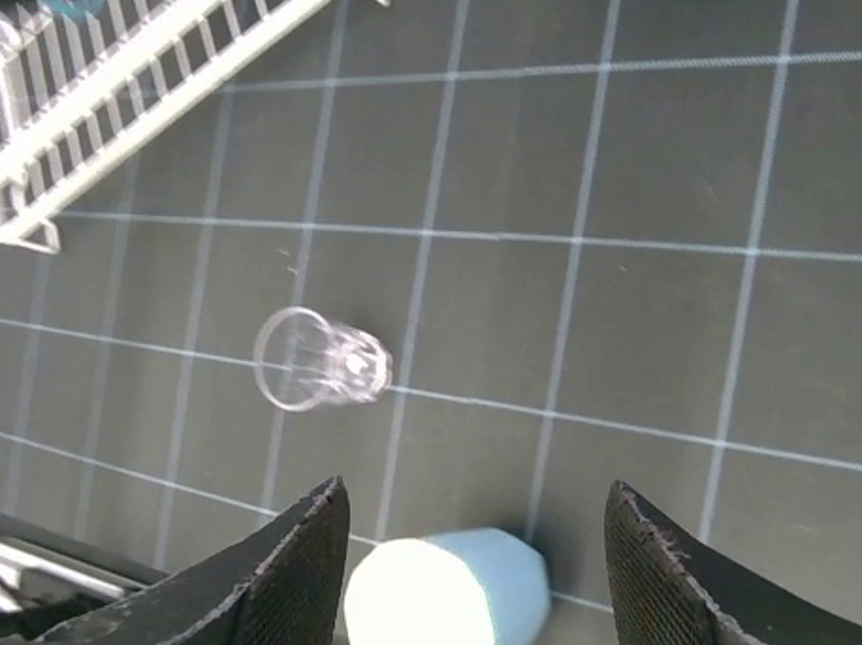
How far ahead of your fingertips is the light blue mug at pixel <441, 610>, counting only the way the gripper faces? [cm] ~7.1 centimeters
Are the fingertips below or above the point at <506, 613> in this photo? above
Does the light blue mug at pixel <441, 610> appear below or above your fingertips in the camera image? below
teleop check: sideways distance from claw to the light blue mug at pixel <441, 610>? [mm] left by 20 millimeters
